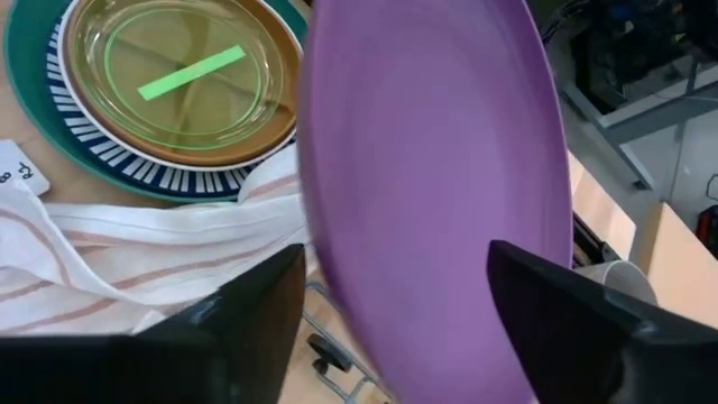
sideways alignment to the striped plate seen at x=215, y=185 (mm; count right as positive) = -129
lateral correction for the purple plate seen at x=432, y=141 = right
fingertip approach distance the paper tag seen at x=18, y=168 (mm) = 161
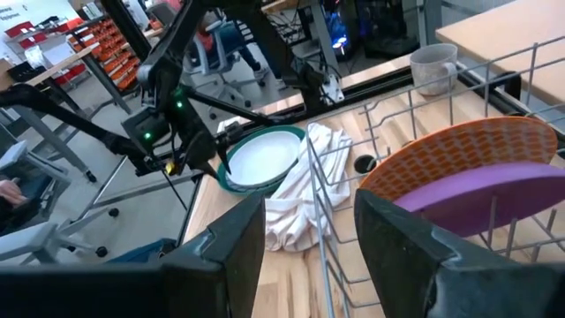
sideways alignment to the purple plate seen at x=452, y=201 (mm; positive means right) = +132
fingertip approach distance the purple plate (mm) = 115
